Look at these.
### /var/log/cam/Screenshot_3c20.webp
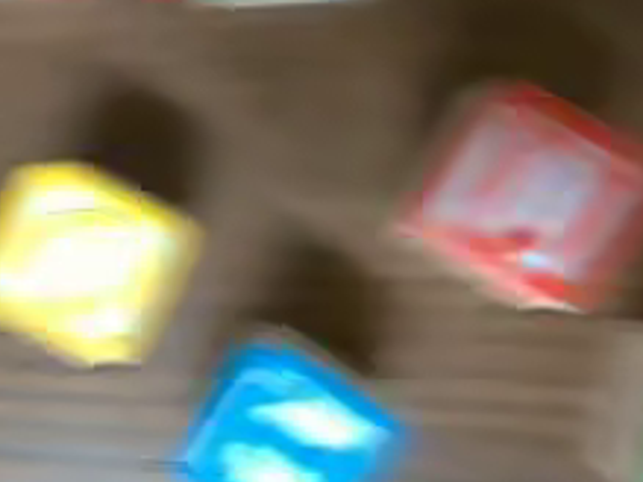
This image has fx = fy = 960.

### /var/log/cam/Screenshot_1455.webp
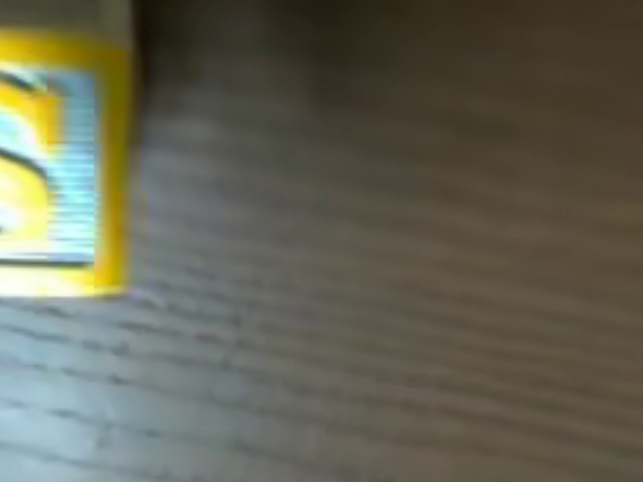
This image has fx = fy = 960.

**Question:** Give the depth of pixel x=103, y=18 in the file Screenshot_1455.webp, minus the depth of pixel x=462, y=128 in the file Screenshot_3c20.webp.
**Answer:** -80 millimetres

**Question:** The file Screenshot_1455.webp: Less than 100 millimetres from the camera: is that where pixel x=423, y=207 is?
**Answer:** nope

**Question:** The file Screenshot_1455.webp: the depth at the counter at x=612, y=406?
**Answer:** approximately 163 millimetres

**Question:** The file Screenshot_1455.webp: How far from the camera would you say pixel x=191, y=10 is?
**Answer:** approximately 124 millimetres

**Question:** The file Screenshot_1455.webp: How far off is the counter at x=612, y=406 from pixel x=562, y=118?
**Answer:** approximately 51 millimetres

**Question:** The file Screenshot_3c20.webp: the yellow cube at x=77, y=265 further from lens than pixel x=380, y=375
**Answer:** nope

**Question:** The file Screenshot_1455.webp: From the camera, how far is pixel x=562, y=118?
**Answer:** approximately 139 millimetres

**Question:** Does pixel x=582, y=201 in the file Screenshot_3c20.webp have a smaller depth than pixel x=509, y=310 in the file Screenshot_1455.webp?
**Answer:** nope

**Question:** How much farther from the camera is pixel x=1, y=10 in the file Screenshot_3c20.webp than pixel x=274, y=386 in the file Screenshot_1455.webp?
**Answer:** 49 millimetres

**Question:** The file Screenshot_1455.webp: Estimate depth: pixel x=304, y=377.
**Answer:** approximately 151 millimetres

